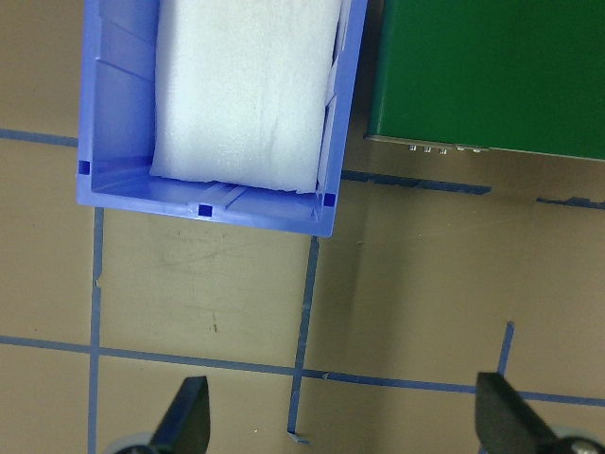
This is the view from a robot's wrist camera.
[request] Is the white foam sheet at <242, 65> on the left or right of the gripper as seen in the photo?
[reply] Left.
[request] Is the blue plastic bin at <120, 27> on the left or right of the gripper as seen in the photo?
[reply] Left.
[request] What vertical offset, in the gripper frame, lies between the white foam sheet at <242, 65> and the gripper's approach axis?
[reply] 0.185 meters up.
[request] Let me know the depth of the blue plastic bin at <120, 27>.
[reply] 0.345 meters.
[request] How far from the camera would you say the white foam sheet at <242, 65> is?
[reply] 0.419 meters.
